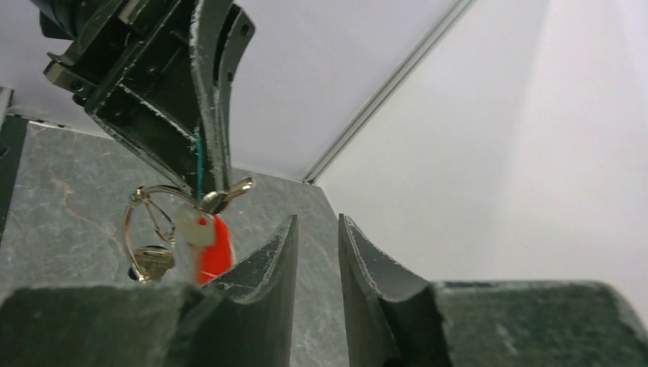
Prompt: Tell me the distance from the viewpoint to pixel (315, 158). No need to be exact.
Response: roughly 40 inches

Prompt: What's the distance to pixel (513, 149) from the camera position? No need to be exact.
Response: roughly 27 inches

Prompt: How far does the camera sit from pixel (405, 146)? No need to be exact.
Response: roughly 34 inches

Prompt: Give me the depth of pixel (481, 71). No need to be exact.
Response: roughly 29 inches

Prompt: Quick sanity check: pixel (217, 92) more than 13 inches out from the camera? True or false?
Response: false

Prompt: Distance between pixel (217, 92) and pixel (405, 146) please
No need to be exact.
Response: roughly 29 inches

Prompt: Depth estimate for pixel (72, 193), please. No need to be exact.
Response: roughly 20 inches

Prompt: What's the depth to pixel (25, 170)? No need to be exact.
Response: roughly 19 inches

